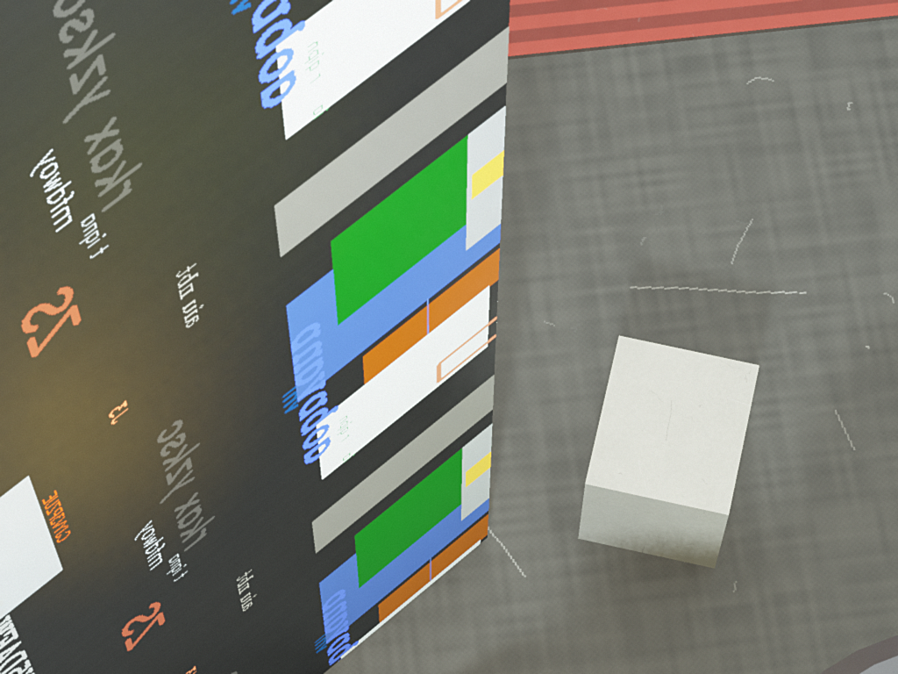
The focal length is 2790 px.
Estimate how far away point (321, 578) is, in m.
0.490
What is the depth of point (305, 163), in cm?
35.7
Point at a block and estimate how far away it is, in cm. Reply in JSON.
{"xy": [667, 451], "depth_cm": 52.4}
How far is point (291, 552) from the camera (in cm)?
46.8
